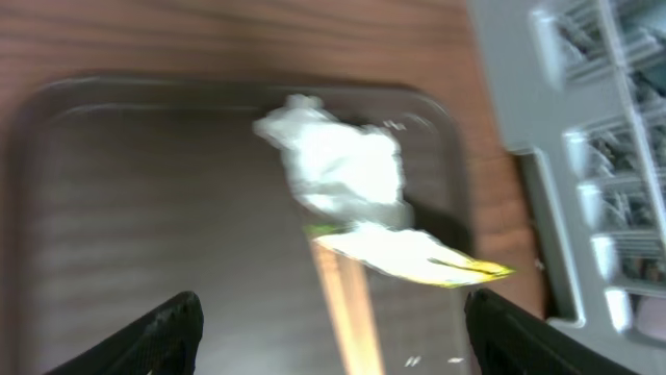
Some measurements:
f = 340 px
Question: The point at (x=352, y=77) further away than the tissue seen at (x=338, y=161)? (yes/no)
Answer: Yes

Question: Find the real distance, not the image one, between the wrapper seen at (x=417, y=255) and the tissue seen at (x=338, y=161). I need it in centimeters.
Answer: About 7.5 cm apart.

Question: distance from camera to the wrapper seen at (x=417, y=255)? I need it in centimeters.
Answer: 19.9 cm from the camera.

